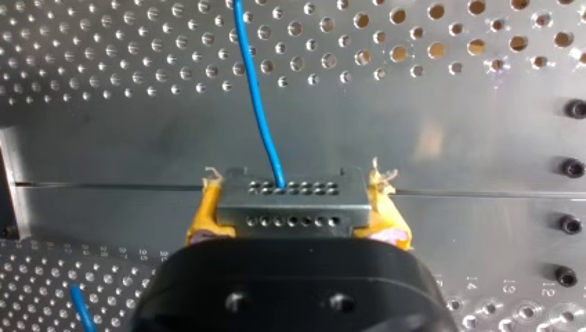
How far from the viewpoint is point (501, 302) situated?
244mm

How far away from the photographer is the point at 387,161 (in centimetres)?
24.8

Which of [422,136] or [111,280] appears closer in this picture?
[422,136]

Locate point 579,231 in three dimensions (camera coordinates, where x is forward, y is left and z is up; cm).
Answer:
(22.2, -15.4, -3.3)

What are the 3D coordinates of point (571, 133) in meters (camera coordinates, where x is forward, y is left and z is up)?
(0.213, -0.144, 0.019)

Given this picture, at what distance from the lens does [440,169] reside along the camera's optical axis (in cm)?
23.9

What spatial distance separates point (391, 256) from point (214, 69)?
22.2cm

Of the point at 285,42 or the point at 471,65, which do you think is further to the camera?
the point at 285,42

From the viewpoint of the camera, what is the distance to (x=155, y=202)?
0.315m

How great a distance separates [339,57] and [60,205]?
0.264 m

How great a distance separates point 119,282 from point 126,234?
0.046 m

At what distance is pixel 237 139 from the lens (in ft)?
0.916

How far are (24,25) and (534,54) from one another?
1.149ft

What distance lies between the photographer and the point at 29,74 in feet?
1.075

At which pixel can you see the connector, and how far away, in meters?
[290,201], 0.115 meters

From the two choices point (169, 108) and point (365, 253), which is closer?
point (365, 253)

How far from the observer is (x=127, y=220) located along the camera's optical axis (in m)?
0.328

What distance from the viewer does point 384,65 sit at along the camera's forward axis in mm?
237
